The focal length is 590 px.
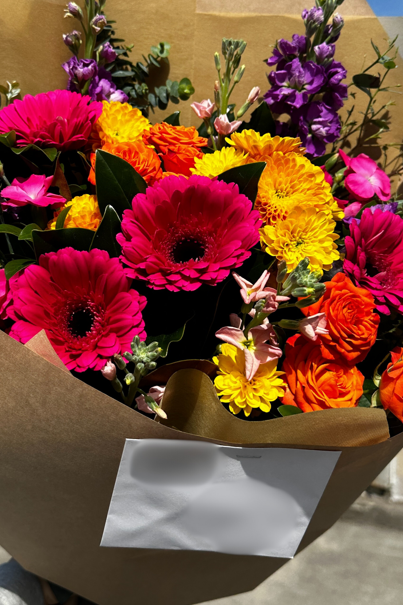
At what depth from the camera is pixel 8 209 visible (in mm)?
613

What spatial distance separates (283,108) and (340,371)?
0.32 metres

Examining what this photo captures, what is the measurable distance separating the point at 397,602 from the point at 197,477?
296cm

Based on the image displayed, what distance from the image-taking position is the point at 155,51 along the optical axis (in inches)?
29.1

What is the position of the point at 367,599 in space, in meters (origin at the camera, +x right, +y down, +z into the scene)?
(0.80, 1.43, 3.04)

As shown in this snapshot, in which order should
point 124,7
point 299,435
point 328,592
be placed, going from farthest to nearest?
point 328,592 > point 124,7 > point 299,435

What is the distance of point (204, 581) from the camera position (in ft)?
2.24

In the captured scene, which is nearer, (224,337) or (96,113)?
(224,337)

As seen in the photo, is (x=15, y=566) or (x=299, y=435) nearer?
(x=299, y=435)

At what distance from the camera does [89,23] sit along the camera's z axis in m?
0.71

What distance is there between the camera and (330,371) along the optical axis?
555 millimetres

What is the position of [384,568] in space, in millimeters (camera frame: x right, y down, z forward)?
(965, 1399, 3319)

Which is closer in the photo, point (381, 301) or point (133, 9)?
point (381, 301)

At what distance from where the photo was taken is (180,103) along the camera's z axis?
2.56 feet

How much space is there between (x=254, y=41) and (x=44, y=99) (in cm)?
30

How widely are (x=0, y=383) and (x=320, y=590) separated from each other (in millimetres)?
3011

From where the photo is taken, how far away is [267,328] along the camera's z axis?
0.53m

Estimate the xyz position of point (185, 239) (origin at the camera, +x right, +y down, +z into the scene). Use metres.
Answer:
(-0.02, -0.06, 0.53)

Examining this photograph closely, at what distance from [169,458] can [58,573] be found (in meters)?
0.27

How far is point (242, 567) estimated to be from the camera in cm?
67

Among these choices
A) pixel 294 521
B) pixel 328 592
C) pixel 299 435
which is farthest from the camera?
pixel 328 592

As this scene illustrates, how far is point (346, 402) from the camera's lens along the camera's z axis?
0.55m

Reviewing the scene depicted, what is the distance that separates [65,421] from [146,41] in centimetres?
53
